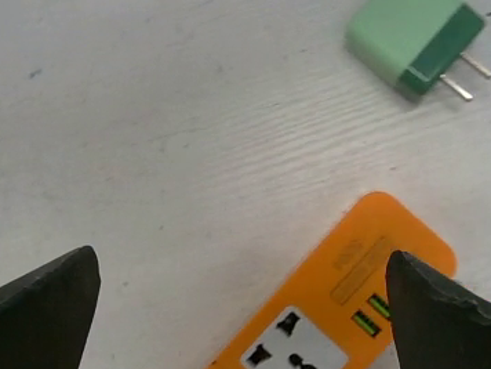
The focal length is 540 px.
Would the plug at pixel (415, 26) be left of centre in a horizontally flipped copy of this image?
Answer:
yes
Which side of the orange power strip would I tap, left or right as seen in the image, to move it farther from the plug?
Answer:
right
Which side edge of the image is the orange power strip not close to, left or right?
Answer:
left
